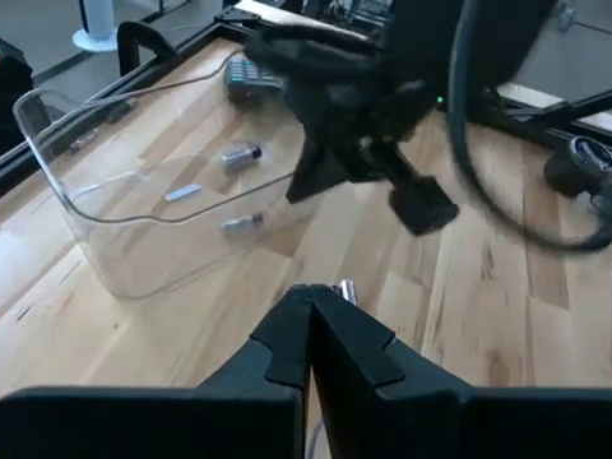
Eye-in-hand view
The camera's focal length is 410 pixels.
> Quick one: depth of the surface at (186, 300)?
345 millimeters
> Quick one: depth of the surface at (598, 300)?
434 millimeters
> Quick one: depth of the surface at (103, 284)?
339 millimeters
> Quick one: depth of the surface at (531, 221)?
505 millimeters
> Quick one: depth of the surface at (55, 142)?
431 millimeters
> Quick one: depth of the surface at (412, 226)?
258 millimeters
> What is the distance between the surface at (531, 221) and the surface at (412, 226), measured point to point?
318 millimeters
